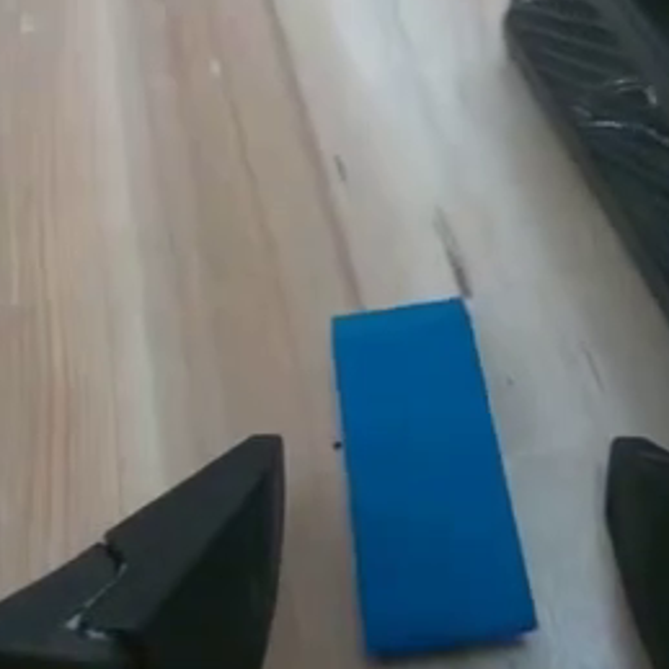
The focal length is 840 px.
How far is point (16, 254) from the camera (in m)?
0.141
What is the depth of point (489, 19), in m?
0.158
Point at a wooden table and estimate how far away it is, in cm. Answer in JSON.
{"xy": [32, 244], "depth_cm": 14.2}
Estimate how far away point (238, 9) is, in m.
0.166
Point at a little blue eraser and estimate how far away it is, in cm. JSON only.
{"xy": [424, 473], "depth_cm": 10.8}
